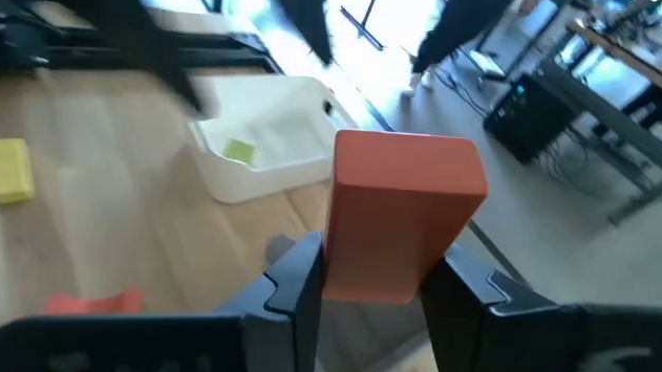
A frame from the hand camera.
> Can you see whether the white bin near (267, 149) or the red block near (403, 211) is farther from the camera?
the white bin
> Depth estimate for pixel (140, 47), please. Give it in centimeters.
~10.5 centimeters
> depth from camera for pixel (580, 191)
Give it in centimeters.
~276.2 centimeters
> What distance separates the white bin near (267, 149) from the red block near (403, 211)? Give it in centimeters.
~42.2 centimeters
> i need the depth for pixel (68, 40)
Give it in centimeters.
~47.2 centimeters
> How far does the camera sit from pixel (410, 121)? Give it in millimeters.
~2561 millimeters
